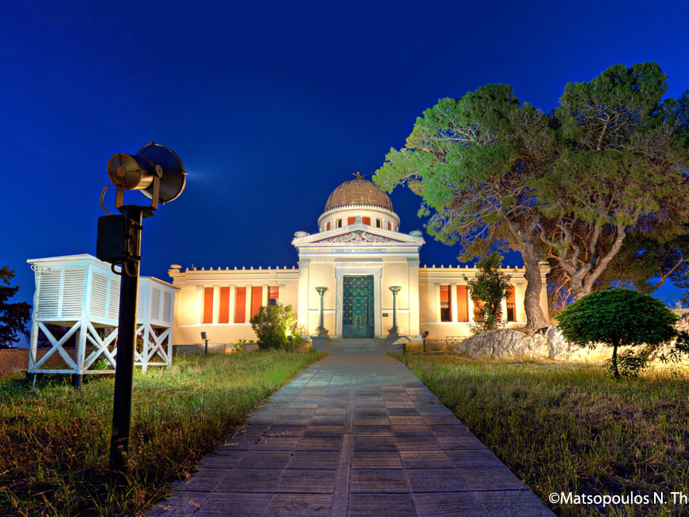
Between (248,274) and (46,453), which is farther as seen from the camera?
(248,274)

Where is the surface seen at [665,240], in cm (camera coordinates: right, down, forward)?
(1510, -83, 1874)

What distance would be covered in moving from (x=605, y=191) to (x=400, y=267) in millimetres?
12648

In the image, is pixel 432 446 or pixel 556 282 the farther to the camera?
pixel 556 282

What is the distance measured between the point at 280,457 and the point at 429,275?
25.2 metres

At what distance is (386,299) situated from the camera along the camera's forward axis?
2585 centimetres

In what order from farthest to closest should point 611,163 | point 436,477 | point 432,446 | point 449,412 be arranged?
point 611,163 → point 449,412 → point 432,446 → point 436,477

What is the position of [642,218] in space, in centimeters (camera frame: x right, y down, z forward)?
(1450, -195, 1938)

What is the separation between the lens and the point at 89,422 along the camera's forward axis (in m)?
4.95

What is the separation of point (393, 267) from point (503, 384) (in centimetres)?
1876

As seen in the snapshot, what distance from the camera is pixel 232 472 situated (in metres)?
3.63

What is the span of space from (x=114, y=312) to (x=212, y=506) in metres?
7.47

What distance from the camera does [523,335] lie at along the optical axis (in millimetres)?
16467

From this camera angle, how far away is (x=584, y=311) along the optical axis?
897 cm

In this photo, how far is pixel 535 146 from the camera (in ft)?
54.1

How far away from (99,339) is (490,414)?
7.66 meters

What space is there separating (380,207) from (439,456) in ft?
94.1

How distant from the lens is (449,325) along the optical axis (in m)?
27.5

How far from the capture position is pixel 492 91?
56.5ft

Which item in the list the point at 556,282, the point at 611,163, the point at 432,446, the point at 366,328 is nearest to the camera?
the point at 432,446

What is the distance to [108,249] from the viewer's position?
320cm

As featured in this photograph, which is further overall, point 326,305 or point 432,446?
point 326,305

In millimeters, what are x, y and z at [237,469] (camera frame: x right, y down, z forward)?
(-950, 1885, 3704)
